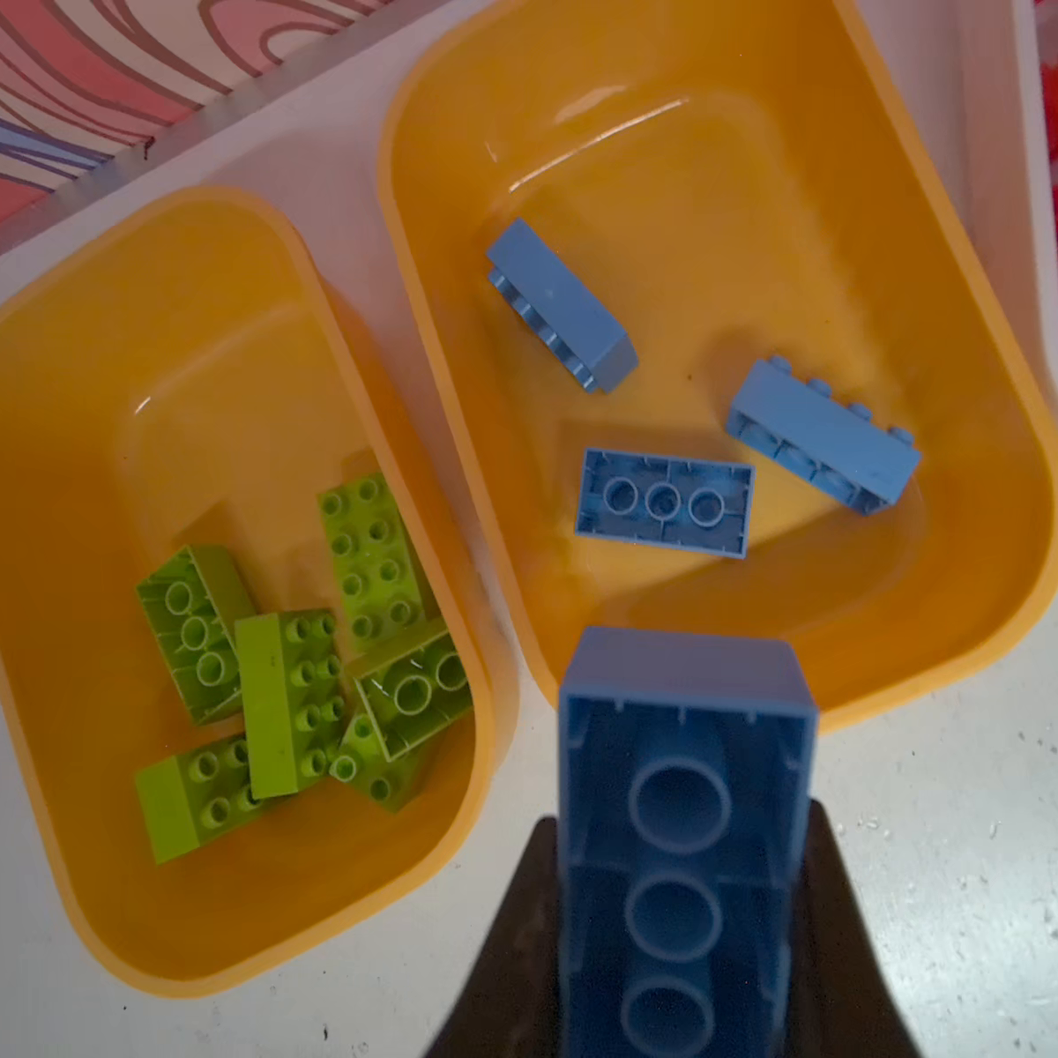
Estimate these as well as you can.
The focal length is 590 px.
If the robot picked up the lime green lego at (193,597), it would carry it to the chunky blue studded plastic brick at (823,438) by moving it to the right in the frame.
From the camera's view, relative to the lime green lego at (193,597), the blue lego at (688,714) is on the right.
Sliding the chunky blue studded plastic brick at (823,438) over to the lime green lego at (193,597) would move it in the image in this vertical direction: down.
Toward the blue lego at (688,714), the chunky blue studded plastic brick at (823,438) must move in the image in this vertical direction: down.
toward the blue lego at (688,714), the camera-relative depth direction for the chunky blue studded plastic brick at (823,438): closer
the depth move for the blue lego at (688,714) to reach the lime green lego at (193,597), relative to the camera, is farther
